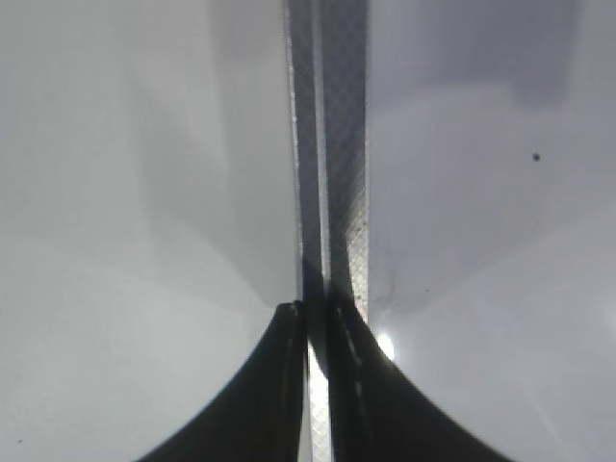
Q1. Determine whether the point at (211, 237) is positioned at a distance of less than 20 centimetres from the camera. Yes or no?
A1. Yes.

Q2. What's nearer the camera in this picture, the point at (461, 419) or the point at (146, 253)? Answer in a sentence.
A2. In the comparison between the point at (461, 419) and the point at (146, 253), the closer to the camera is the point at (146, 253).

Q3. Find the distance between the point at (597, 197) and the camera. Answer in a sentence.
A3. From the viewpoint of this photo, the point at (597, 197) is 11.5 centimetres away.

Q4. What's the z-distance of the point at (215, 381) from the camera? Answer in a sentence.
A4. The point at (215, 381) has a depth from the camera of 13.2 centimetres.

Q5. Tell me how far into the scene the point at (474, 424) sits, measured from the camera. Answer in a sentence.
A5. The point at (474, 424) appears at a camera distance of 14.1 centimetres.

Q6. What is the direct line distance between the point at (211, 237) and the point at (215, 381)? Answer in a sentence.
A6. distance from the point at (211, 237) to the point at (215, 381) is roughly 4.4 centimetres

